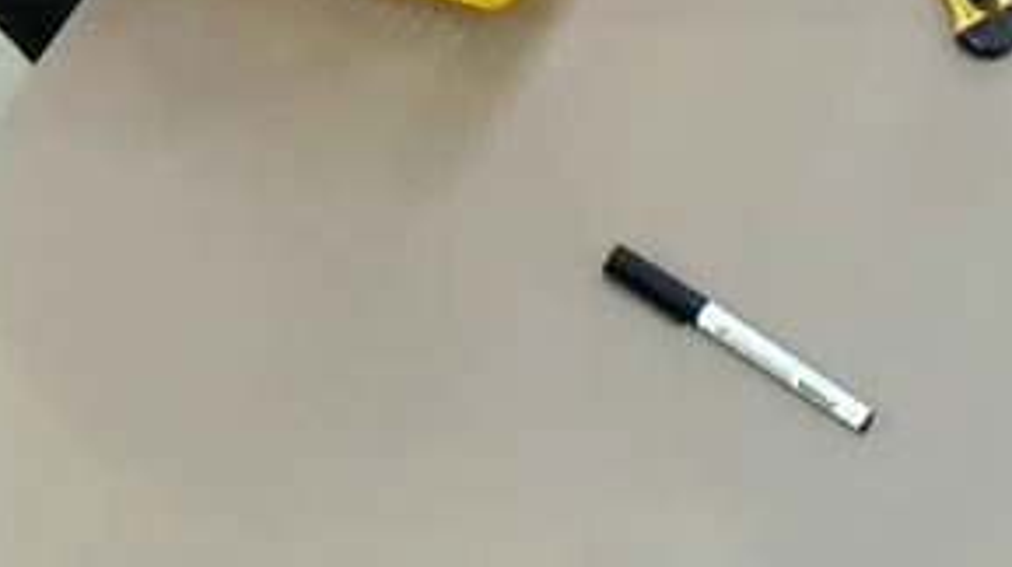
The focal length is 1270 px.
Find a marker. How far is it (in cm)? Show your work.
Position in the image: (646, 281)
Opposite edges: (609, 255), (866, 426)
Apparent size = sqrt((866 - 609)**2 + (426 - 255)**2) = 309 px
Physical size ~ 13.5 cm
Depth = focal length * physical size / apparent size = 1270 * 13.5 / 309 = 55.5 cm
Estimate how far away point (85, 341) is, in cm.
59.9
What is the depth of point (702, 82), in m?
0.602
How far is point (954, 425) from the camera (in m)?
0.518
